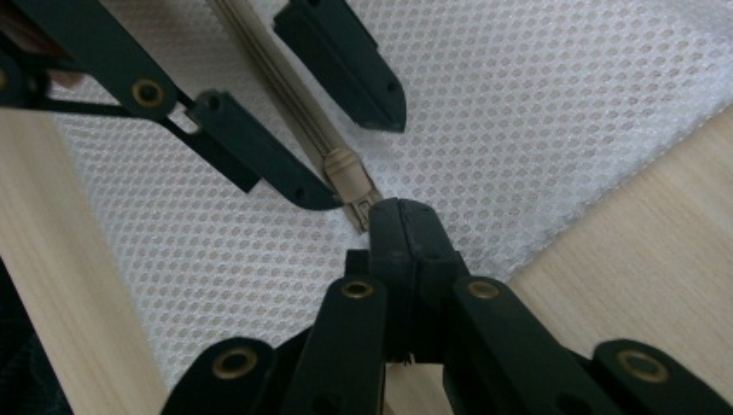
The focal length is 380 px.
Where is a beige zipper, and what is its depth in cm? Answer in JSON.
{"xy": [334, 159], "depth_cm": 10.4}
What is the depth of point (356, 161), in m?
0.104
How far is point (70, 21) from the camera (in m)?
0.069
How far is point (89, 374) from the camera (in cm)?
11.9
